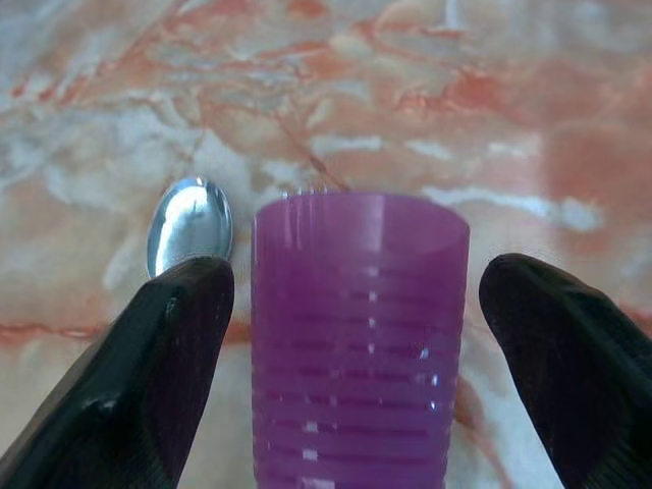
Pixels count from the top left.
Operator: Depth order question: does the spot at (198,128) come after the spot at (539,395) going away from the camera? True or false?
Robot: true
